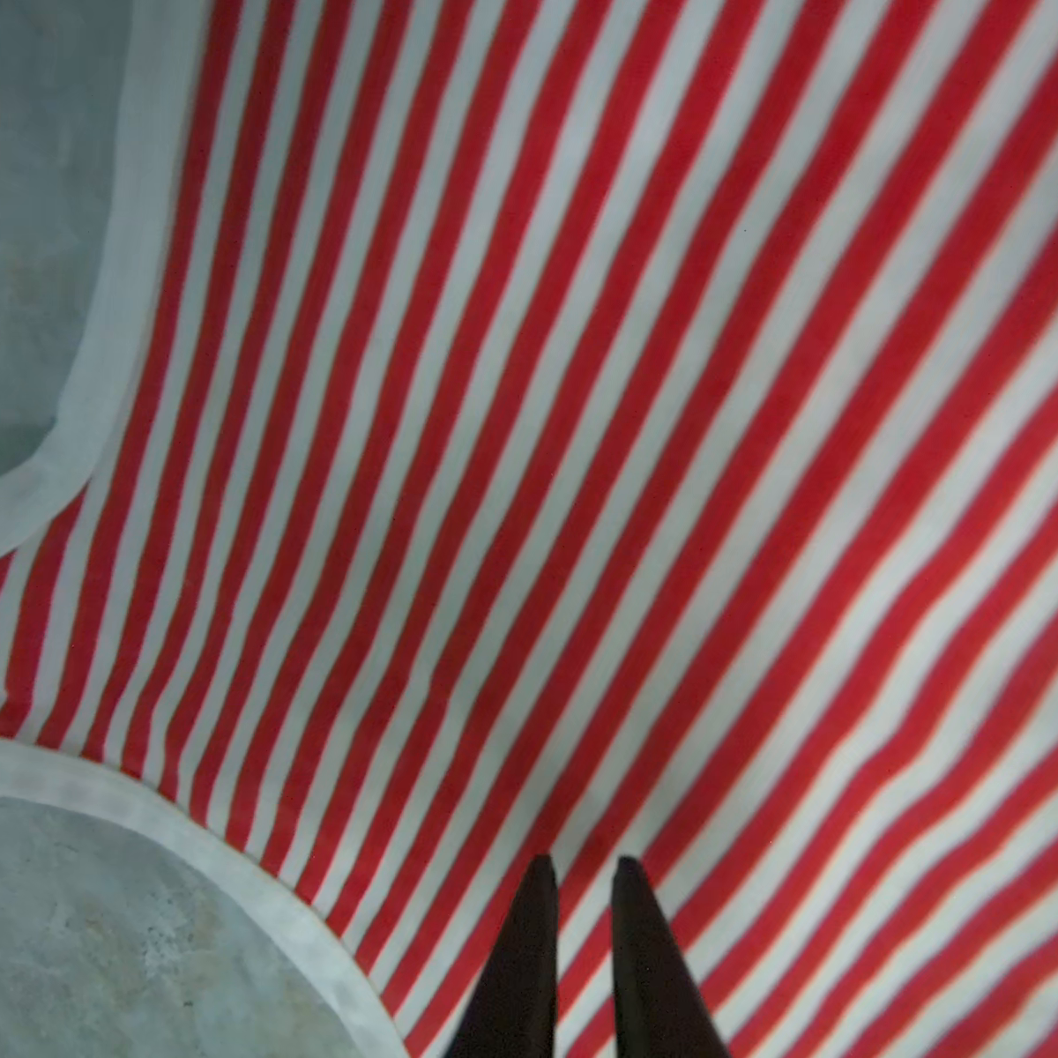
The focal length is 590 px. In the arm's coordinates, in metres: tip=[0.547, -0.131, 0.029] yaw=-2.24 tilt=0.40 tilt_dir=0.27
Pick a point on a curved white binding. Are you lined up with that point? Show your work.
Curved white binding: at (115, 301)
Going straight down, the gripper lands at: (606, 817)
Offset right in the image ≈ -0.097 m
Offset up in the image ≈ 0.087 m
Image right, in the arm's axes = (cos(yaw), sin(yaw)) = (cos(-2.24), sin(-2.24)) = (-0.620, -0.784)
Image up, in the arm's axes = (-sin(yaw), cos(yaw)) = (0.784, -0.620)
Move = offset right * image right + offset up * image up = -0.097 * (-0.620, -0.784) + 0.087 * (0.784, -0.620) = (0.128, 0.022) m
Target = tip + move = (0.547, -0.131) + (0.128, 0.022) = (0.675, -0.109) m
Distance to move = sqrt(0.128^2 + 0.022^2) = 0.130 m
Lined up (within 0.02 m)? 0.130 >= 0.02, so no
